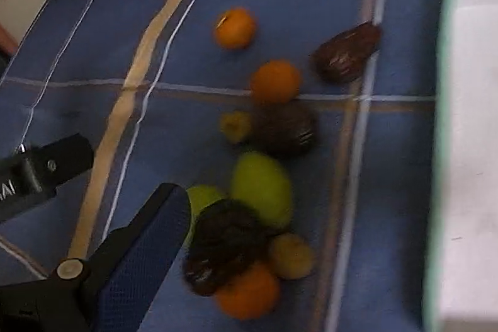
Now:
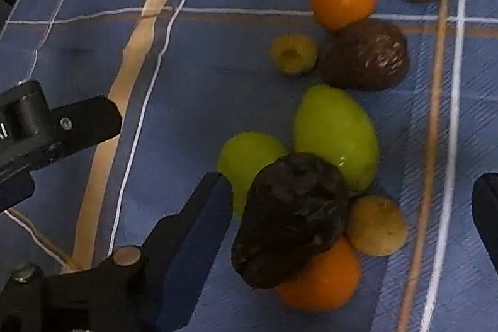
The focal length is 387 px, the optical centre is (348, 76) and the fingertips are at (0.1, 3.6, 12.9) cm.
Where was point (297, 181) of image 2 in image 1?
[222, 217]
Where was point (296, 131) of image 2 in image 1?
[233, 184]
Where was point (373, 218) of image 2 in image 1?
[286, 250]
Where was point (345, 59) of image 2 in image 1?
[270, 131]
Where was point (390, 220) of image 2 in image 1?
[298, 251]
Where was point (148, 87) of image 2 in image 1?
[128, 149]
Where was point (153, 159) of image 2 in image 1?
[131, 205]
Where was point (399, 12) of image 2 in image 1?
[319, 93]
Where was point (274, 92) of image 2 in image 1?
[221, 155]
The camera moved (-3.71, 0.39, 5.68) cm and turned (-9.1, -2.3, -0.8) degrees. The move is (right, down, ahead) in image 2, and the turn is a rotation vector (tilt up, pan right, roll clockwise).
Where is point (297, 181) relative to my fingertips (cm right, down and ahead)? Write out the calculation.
Match in image 1: (222, 217)
Lens distortion: too large to triangulate
Depth by eye ~ 12.7 cm
Right of the camera ~ -1.7 cm
Down from the camera ~ 3.6 cm
Offset = (right, down, depth) - fingertips = (-1.7, 3.6, 12.7) - (0.1, 3.6, 12.9) = (-1.8, 0.0, -0.2) cm
If I closed now, would that point be between the fingertips? yes
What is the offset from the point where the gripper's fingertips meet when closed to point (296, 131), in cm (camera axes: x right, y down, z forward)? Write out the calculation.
Match in image 1: (233, 184)
Lens distortion: too large to triangulate
Depth by eye ~ 16.7 cm
Right of the camera = (x - centre x) * depth / focal length = (296 - 348) * 16.7 / 387 = -2.2 cm
Down from the camera = (y - centre y) * depth / focal length = (131 - 76) * 16.7 / 387 = 2.4 cm
Offset = (right, down, depth) - fingertips = (-2.2, 2.4, 16.7) - (0.1, 3.6, 12.9) = (-2.3, -1.2, 3.8) cm
If I closed now, would that point be between the fingertips? no
